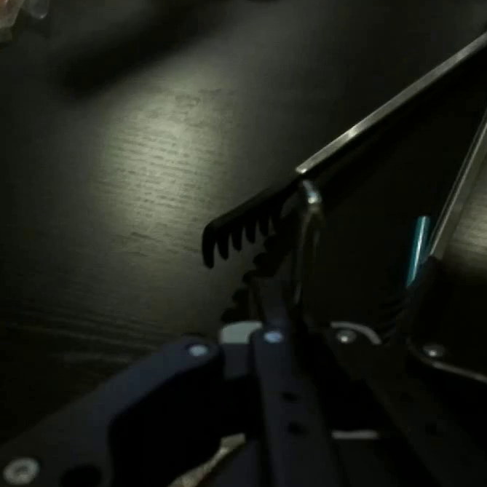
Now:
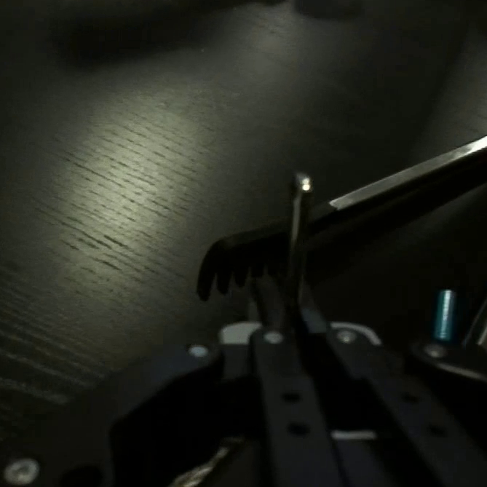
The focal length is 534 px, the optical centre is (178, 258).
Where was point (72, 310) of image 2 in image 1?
[119, 295]
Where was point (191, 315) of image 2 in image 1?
[210, 277]
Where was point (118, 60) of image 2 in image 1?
[110, 84]
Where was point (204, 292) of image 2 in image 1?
[209, 262]
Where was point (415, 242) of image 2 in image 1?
[378, 180]
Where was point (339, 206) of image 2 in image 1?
[303, 169]
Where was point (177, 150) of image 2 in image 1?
[173, 149]
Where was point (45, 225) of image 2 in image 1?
[84, 235]
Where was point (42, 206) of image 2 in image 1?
[79, 220]
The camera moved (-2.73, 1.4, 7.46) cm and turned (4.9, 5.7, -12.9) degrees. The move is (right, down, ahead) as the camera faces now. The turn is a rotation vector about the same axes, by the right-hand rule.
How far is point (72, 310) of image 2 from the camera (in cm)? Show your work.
Match in image 1: (119, 295)
Lens distortion: small
Without the rotation = (119, 295) rotated by (-4.9, -5.7, 12.9) degrees = (52, 321)
Shift in x = 52 - 72 = -20 px
Pixels from centre = 52 - 178 = -126 px
Depth = (focal length * move right - pixels from centre * move ahead) / shift = (534 * (-2.73) - (-126) * 7.46) / (-20) = (-1457.82 - (-939.96)) / (-20) = -517.86 / (-20) = 25.9 cm
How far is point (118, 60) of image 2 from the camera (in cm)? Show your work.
Match in image 1: (110, 84)
Lens distortion: small
Without the rotation = (110, 84) rotated by (-4.9, -5.7, 12.9) degrees = (93, 114)
Shift in y = 114 - 60 = 54 px
Pixels from centre = 114 - 258 = -144 px
Depth = (focal length * move down - pixels from centre * move ahead) / shift = (534 * 1.4 - (-144) * 7.46) / 54 = (747.6 - (-1074.24)) / 54 = 1821.84 / 54 = 33.7 cm
